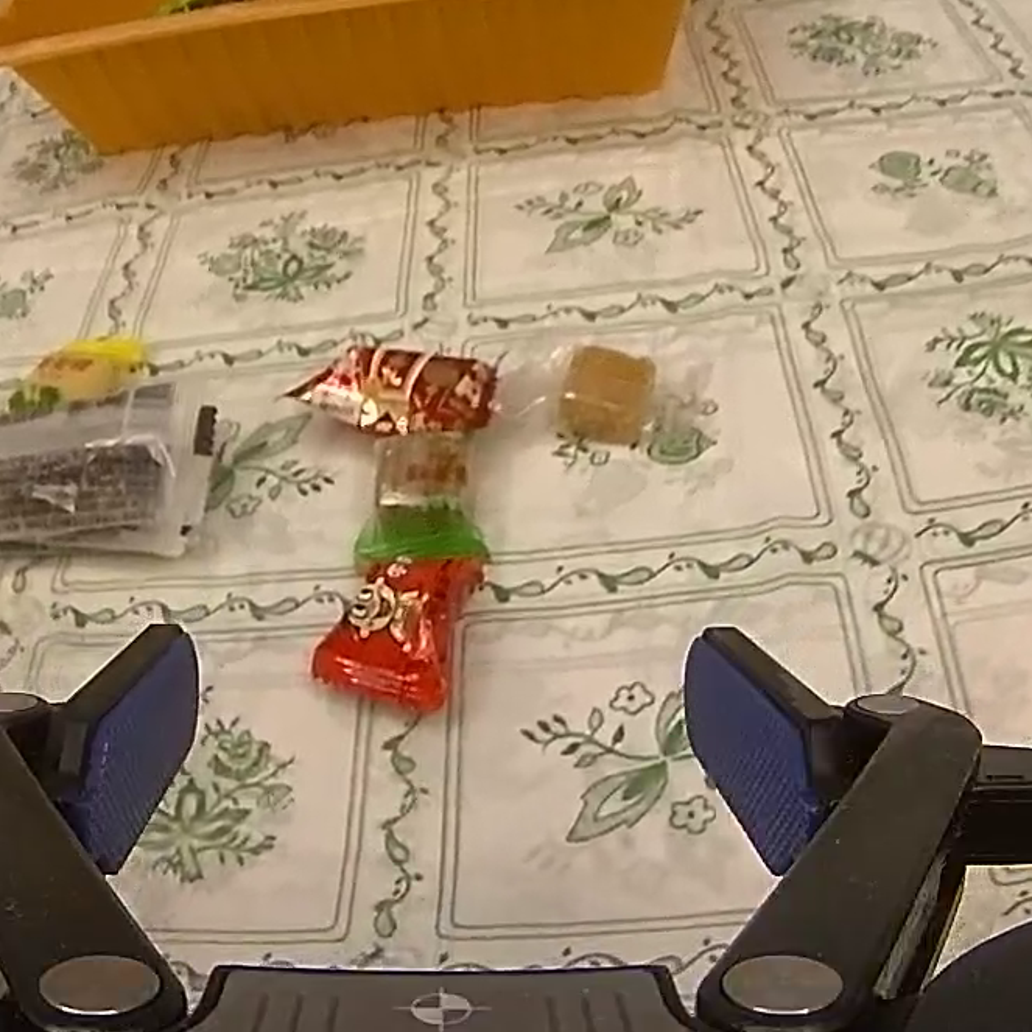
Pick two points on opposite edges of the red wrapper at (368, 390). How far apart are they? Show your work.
Actual size ≈ 5.0 cm
Edge pixels: (297, 384), (495, 401)
Size in pixels = sqrt((495 - 297)^2 + (401 - 384)^2) = 199 px
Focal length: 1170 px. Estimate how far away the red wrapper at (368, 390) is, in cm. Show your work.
Distance = focal length * actual size / size in pixels = 1170 * 5.0 / 199 = 29.4 cm
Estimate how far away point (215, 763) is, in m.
0.230
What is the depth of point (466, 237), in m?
0.344
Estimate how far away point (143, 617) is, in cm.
26.2
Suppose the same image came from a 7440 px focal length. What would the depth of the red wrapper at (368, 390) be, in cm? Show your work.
Distance = focal length * actual size / size in pixels = 7440 * 5.0 / 199 = 186.9 cm
